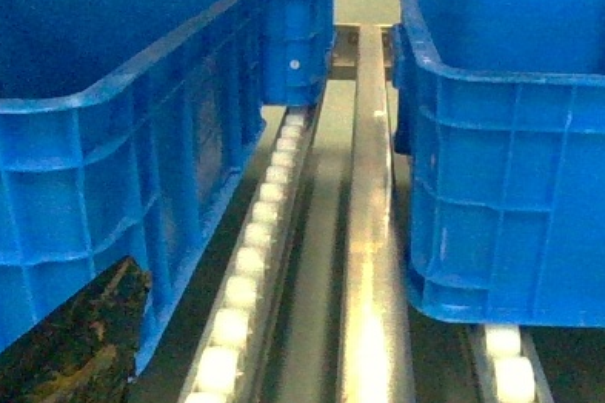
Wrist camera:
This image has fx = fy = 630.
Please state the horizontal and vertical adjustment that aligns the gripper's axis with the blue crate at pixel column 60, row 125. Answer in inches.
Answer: left: 5.5 inches, down: 2.4 inches
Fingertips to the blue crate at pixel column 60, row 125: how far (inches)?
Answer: 8.7 inches
